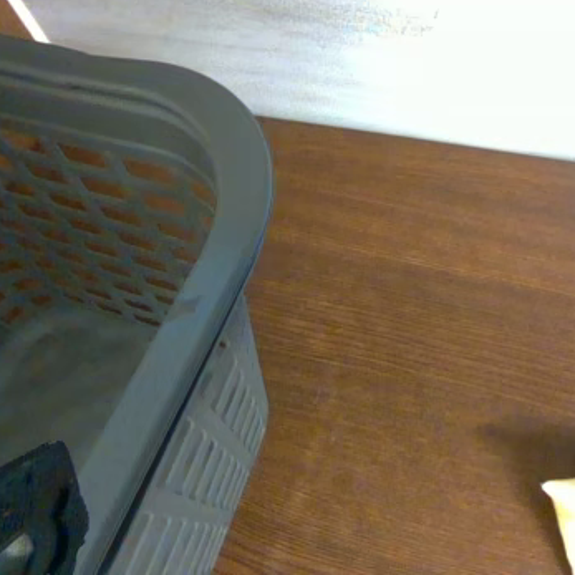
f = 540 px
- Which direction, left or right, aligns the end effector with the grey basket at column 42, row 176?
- Left
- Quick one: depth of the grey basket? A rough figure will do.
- About 12 inches
